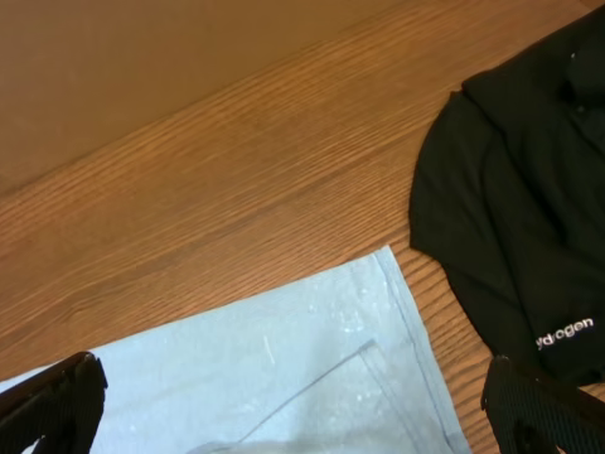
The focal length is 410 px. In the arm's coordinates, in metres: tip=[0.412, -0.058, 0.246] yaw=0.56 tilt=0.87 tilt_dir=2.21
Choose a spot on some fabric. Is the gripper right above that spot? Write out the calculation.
Fabric: at (295, 371)
Where the gripper would land: (324, 404)
Error right in the picture ≈ -0.022 m
Error up in the picture ≈ 0.025 m
Picture right, in the arm's axes = (cos(yaw), sin(yaw)) = (cos(0.56), sin(0.56)) = (0.847, 0.531)
Picture up, in the arm's axes = (-sin(yaw), cos(yaw)) = (-0.531, 0.847)
Move = error right × picture right + error up × picture up = -0.022 × (0.847, 0.531) + 0.025 × (-0.531, 0.847) = (-0.032, 0.009) m
Target = tip + move = (0.412, -0.058) + (-0.032, 0.009) = (0.380, -0.049) m
Length of the move = √((-0.032)² + 0.009²) = 0.033 m
Lined up (within 0.02 m)? 0.033 ≥ 0.02, so no
